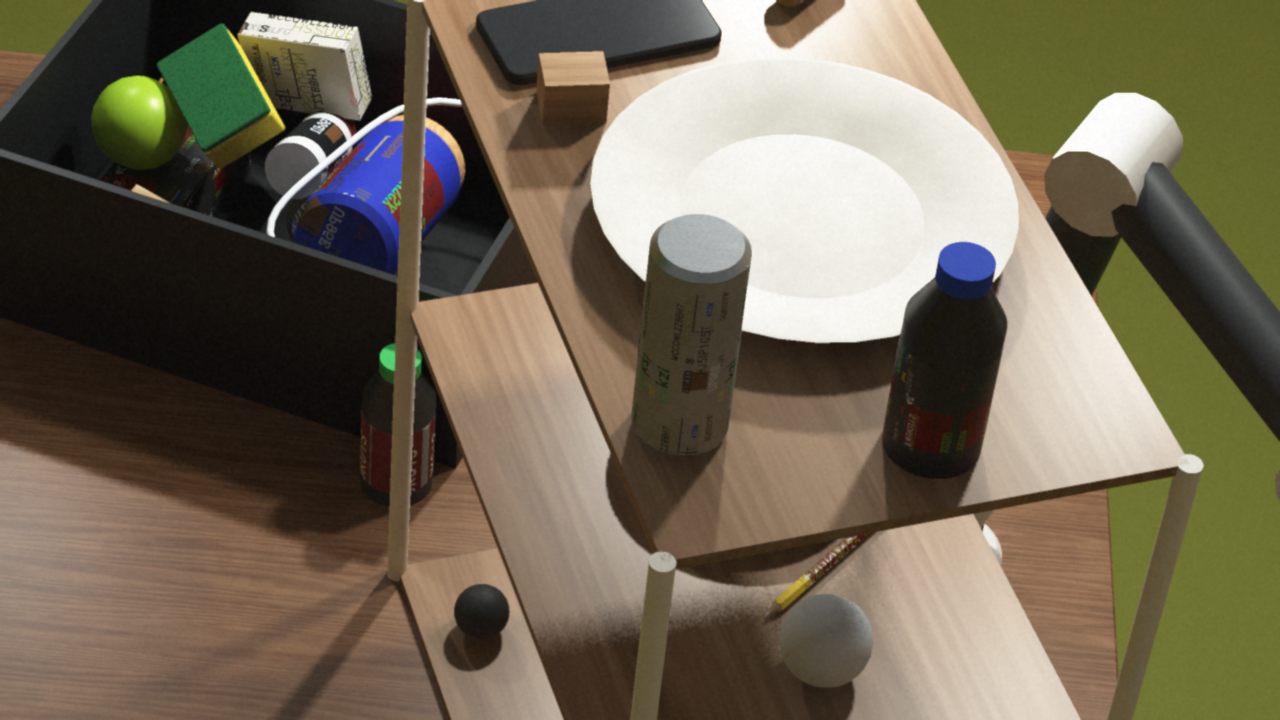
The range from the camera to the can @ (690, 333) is 1.7 meters.
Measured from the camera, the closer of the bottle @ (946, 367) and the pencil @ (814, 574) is the bottle.
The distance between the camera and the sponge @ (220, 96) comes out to 2.5 meters.
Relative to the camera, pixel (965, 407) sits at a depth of 1.7 meters.
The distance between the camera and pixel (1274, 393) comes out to 2.0 meters.
